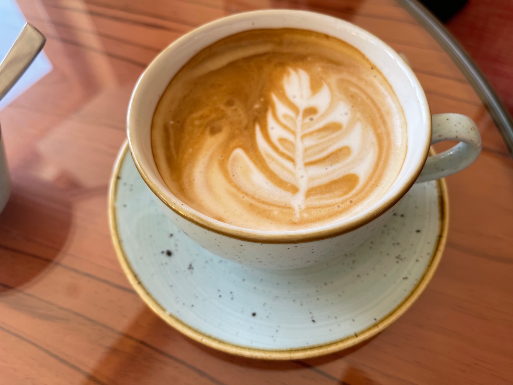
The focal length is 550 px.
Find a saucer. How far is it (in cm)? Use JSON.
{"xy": [275, 294], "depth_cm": 22.3}
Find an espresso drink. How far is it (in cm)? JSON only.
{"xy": [278, 131], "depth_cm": 25.2}
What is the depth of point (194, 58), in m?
0.255
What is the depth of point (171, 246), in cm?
23.8
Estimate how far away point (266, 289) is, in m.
0.225
